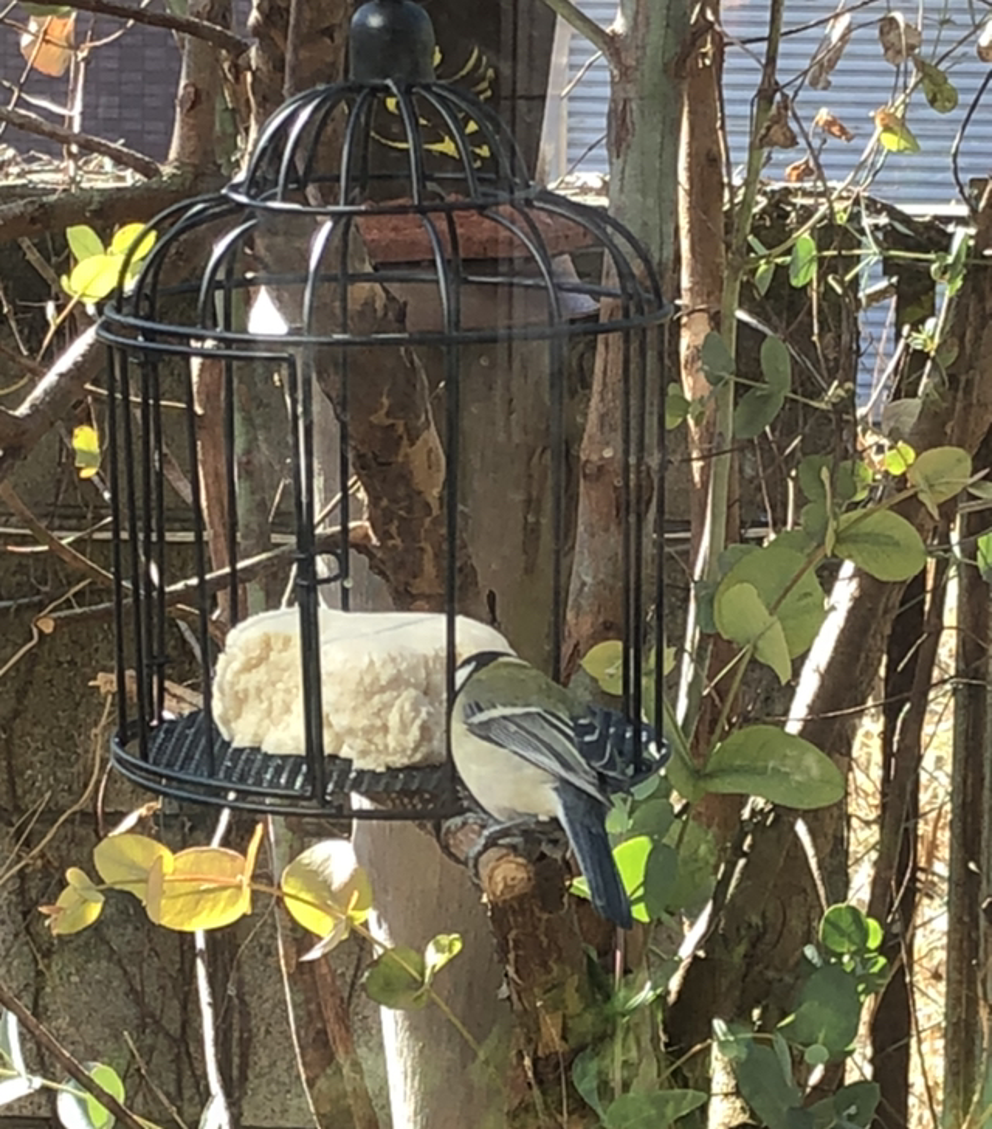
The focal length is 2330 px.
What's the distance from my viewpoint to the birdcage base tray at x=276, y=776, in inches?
about 34.6 in
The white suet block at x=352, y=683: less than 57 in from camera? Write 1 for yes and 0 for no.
1
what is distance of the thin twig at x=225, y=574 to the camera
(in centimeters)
about 109.2 cm
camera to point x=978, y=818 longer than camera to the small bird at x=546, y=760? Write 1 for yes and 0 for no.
1
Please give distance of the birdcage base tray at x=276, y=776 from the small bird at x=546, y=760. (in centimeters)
about 11.0 cm
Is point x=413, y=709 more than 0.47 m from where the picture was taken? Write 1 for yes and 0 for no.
1
